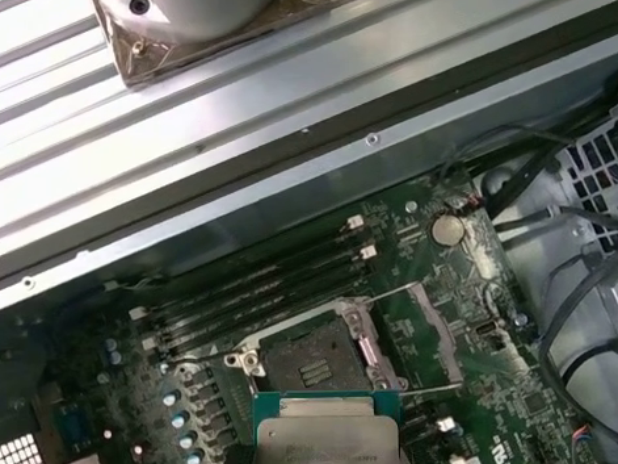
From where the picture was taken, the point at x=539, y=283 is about 35.0 centimeters away.
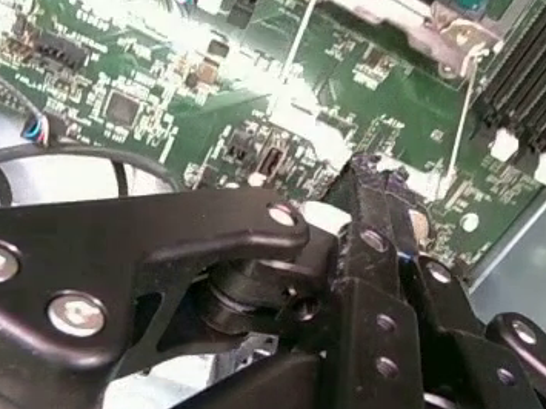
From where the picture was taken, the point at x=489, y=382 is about 8.8 centimeters away.
